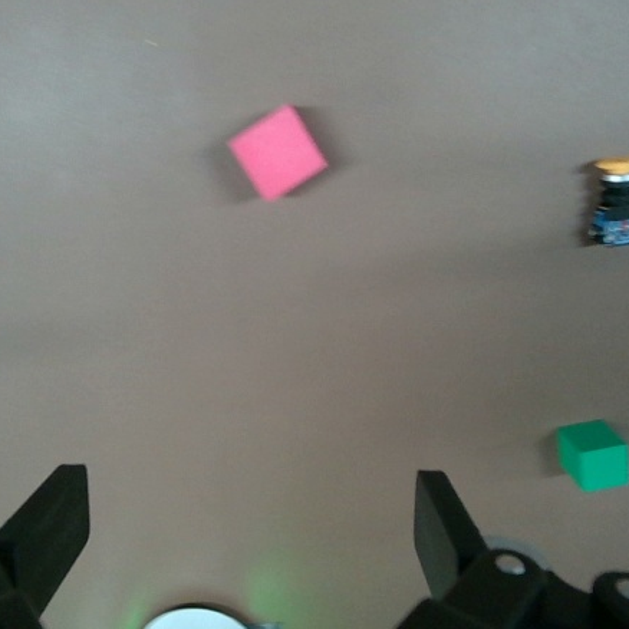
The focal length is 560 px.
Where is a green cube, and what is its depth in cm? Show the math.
Pixel: (593, 453)
Endpoints: (560, 461), (627, 449)
Span in the image = sqrt((627 - 560)**2 + (461 - 449)**2) = 68 px
Real span ~ 6.9 cm
Depth = focal length * real span / span in the image = 560 * 6.9 / 68 = 56.8 cm
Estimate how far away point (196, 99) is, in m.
0.508
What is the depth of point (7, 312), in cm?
56.7
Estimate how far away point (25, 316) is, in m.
0.568
